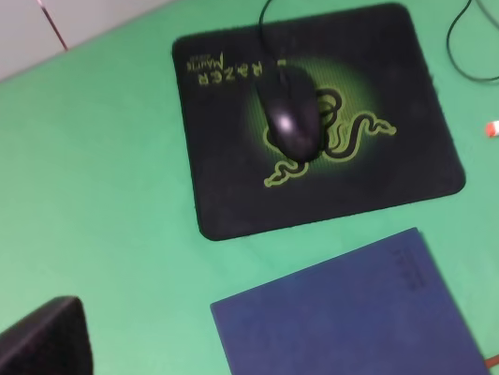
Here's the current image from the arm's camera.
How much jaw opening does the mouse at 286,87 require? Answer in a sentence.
The breadth of the mouse at 286,87 is about 55 millimetres.
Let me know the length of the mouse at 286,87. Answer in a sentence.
Based on the photo, the length of the mouse at 286,87 is estimated at 109 millimetres.
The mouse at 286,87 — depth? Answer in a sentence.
The mouse at 286,87 is at a depth of 593 millimetres.
